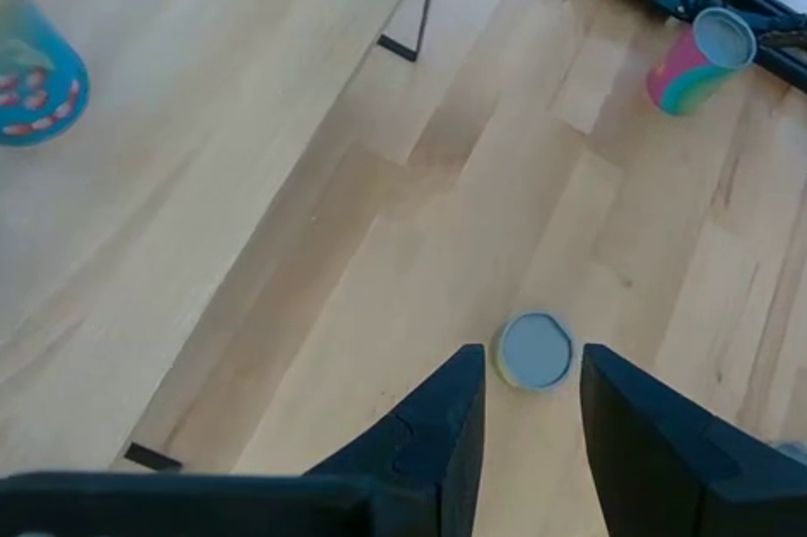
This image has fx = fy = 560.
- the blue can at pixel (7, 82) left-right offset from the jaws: 9 inches left.
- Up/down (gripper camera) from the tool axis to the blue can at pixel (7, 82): Up.
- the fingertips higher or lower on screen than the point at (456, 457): Higher.
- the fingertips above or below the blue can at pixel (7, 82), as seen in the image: Below.
